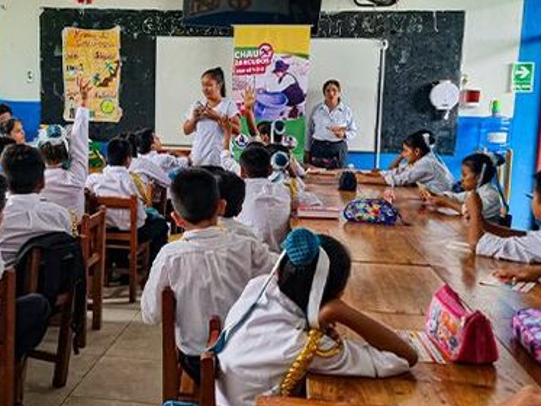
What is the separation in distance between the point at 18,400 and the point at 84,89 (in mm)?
6073

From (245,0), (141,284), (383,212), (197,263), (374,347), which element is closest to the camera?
(374,347)

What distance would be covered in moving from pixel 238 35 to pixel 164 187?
292 cm

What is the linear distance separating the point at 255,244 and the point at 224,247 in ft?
0.55

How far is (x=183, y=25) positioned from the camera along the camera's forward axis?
8.16 metres

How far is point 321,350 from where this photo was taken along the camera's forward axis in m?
1.47

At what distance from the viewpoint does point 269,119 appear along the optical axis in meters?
7.84

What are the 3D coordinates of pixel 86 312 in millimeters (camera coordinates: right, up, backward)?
(-1032, -615, -3763)

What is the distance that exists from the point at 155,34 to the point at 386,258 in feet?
20.4

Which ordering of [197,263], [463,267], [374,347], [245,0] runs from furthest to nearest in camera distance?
[245,0] → [463,267] → [197,263] → [374,347]

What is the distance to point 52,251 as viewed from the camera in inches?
109

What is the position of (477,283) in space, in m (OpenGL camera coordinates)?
(0.70, -0.27, -2.40)

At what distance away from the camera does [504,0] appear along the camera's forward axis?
8080 mm

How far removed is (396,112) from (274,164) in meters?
4.61

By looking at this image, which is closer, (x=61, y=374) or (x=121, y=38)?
(x=61, y=374)

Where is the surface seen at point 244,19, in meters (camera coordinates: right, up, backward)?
(-0.31, 2.14, -8.07)

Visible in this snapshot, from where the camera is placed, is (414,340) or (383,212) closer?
(414,340)

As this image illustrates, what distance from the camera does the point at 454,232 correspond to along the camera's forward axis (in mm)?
3369

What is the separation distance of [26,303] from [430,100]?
641 cm

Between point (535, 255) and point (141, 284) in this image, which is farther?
point (141, 284)

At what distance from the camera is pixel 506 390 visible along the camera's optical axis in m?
1.46

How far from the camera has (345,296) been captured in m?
2.14

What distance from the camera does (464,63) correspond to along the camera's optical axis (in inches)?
321
